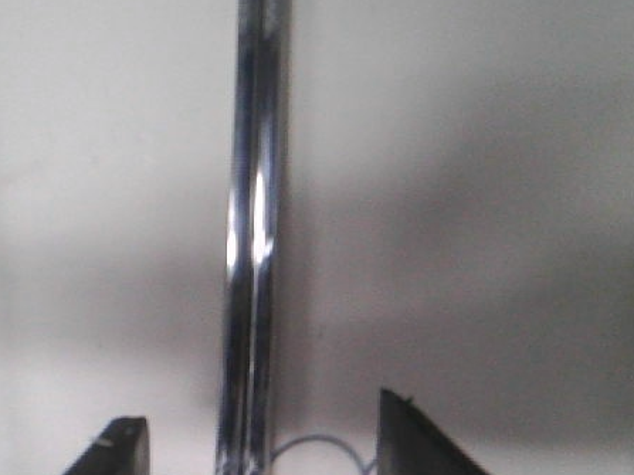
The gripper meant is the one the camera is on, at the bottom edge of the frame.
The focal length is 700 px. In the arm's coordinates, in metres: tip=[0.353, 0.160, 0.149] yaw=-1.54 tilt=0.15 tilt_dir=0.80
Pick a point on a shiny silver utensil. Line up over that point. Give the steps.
Shiny silver utensil: pixel (240, 464)
Spot straight below the gripper: (286, 384)
Offset right in the picture: about -0.010 m
Offset up in the picture: about -0.019 m
Picture right, in the arm's axes = (cos(yaw), sin(yaw)) = (cos(-1.54), sin(-1.54)) = (0.031, -1.000)
Picture up, in the arm's axes = (-sin(yaw), cos(yaw)) = (1.000, 0.031)
Move = offset right * picture right + offset up * picture up = -0.010 * (0.031, -1.000) + (-0.019) * (1.000, 0.031) = (-0.019, 0.009) m
Goal = tip + move = (0.353, 0.160) + (-0.019, 0.009) = (0.334, 0.169) m
Length of the move = sqrt((-0.019)^2 + 0.009^2) = 0.021 m
Lined up to begin with (within 0.02 m)? 0.021 >= 0.02, so no
